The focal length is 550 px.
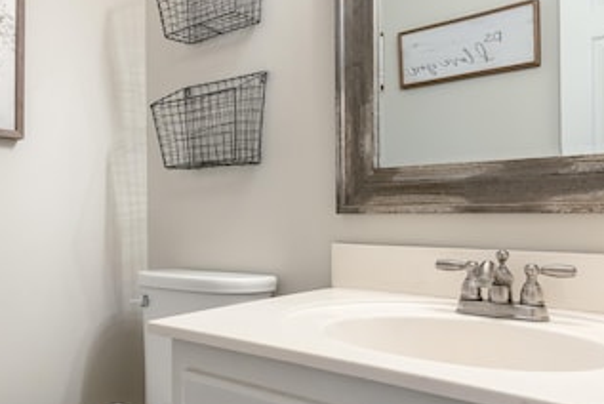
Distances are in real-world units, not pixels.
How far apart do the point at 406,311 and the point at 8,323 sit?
1051 millimetres

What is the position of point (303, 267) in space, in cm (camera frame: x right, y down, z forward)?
(0, 17, 138)

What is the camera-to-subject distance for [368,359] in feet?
2.17

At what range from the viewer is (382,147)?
1.27 metres

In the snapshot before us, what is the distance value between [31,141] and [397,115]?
3.23ft

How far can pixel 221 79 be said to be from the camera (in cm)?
156

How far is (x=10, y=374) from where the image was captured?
138 centimetres

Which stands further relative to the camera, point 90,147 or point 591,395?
point 90,147

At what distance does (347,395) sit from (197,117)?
1113mm

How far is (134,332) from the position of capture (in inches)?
67.1

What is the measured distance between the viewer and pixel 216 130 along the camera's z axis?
1546 mm

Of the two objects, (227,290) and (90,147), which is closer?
(227,290)

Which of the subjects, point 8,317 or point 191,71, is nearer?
point 8,317

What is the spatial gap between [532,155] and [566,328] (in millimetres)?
347

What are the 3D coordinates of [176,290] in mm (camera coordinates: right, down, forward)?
(-328, 229, 1371)

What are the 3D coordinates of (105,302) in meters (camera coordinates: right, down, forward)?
(-0.61, 0.31, 1.63)

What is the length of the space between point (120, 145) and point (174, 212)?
277 mm

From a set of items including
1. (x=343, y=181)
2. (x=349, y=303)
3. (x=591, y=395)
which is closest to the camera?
(x=591, y=395)

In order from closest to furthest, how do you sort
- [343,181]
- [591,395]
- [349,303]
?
[591,395]
[349,303]
[343,181]

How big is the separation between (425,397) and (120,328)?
4.20 ft

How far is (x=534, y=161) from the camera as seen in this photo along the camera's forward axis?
1.08 m

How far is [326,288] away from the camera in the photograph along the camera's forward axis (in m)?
1.31

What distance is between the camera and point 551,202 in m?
1.05
